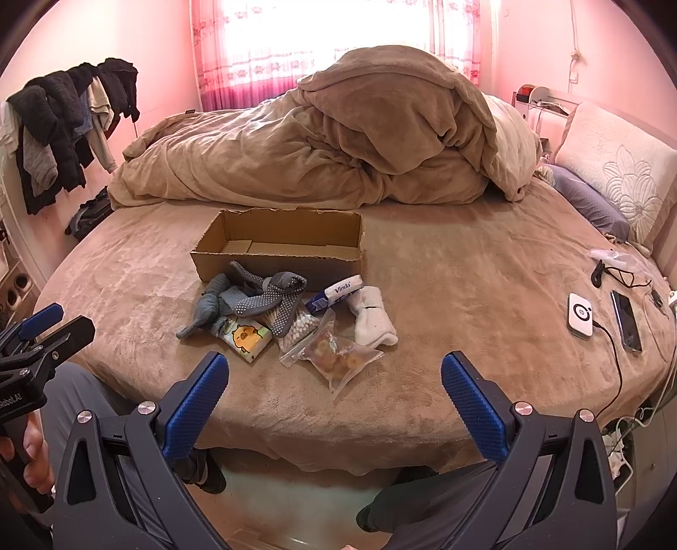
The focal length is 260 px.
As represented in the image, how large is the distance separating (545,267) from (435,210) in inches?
11.58

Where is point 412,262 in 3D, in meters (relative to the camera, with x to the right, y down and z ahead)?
(0.132, -0.025, 0.429)

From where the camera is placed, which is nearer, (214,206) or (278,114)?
(214,206)

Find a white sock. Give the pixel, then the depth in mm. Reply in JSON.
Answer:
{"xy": [375, 317], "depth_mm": 310}

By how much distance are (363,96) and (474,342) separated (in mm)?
434

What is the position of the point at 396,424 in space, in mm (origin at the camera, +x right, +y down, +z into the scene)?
(70, 164, 253)

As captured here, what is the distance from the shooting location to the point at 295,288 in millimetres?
322

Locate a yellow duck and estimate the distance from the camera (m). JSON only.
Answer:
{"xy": [248, 336], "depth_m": 0.304}

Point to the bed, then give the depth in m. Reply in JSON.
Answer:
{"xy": [465, 253], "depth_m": 0.449}

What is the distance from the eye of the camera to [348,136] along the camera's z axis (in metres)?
0.500

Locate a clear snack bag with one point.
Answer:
(338, 360)

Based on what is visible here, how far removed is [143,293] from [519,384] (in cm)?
61.0

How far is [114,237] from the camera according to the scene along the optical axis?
1.753ft

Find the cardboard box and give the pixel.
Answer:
(279, 250)

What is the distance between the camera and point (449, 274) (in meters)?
0.404

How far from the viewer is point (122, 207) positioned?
2.295 ft

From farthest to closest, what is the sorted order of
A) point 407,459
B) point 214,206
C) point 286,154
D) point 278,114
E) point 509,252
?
point 278,114
point 214,206
point 286,154
point 509,252
point 407,459

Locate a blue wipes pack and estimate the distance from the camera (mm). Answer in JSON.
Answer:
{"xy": [336, 293], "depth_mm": 296}

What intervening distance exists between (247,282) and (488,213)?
1.975ft

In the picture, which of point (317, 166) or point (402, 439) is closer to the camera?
point (402, 439)

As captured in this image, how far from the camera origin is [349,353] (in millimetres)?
293

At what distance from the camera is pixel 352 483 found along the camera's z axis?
54.1 centimetres

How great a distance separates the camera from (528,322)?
1.056 ft
